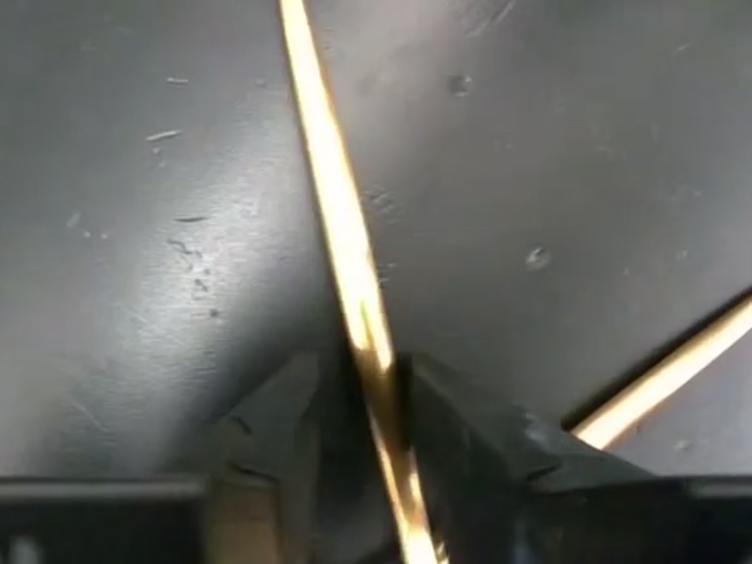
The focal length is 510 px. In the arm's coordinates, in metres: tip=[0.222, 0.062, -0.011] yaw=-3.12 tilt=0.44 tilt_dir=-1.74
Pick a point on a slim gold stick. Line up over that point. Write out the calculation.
Slim gold stick: pixel (347, 235)
Going straight down, the gripper lands at: (362, 375)
Gap right in the image ≈ -0.004 m
Gap up in the image ≈ 0.030 m
Image right, in the arm's axes = (cos(yaw), sin(yaw)) = (cos(-3.12), sin(-3.12)) = (-1.000, -0.022)
Image up, in the arm's axes = (-sin(yaw), cos(yaw)) = (0.022, -1.000)
Move = gap right · image right + gap up · image up = -0.004 · (-1.000, -0.022) + 0.030 · (0.022, -1.000) = (0.005, -0.030) m
New position = tip + move = (0.222, 0.062) + (0.005, -0.030) = (0.227, 0.032) m
Distance to move = √(0.005² + (-0.030)²) = 0.030 m
Lined up to begin with (within 0.02 m)? 0.030 ≥ 0.02, so no
